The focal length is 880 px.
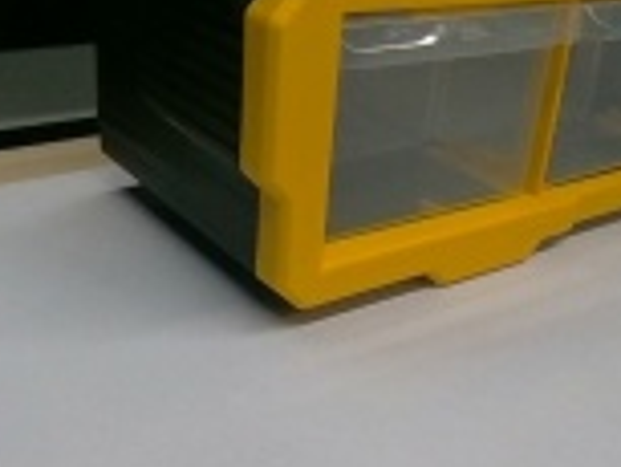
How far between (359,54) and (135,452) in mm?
141

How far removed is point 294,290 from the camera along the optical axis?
0.997 ft

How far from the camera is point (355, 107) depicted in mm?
310

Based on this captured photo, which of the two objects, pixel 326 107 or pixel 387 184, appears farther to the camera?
pixel 387 184

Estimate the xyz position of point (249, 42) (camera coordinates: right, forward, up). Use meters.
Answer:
(-0.018, 0.273, 0.058)

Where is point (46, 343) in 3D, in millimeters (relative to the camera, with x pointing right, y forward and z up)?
(-89, 299, -37)

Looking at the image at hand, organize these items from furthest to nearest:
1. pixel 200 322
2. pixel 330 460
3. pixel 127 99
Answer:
pixel 127 99 > pixel 200 322 > pixel 330 460

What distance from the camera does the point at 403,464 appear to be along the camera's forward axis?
254 millimetres

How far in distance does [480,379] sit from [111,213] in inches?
7.15

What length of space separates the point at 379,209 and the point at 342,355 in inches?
2.42

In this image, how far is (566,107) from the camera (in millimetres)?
374

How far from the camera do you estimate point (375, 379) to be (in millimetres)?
293

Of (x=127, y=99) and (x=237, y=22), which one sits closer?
(x=237, y=22)

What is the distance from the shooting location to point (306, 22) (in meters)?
0.27

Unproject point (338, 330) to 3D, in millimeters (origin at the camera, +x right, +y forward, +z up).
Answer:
(11, 317, -35)

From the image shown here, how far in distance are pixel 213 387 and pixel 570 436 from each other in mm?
114

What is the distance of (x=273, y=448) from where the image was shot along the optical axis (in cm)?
25.7

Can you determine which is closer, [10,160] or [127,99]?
[127,99]

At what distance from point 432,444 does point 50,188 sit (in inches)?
8.94

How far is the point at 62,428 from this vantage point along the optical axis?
0.26 metres

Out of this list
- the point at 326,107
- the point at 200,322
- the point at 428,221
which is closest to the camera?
the point at 326,107

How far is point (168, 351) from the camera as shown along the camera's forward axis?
0.984ft

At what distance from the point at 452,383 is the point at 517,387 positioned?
22mm
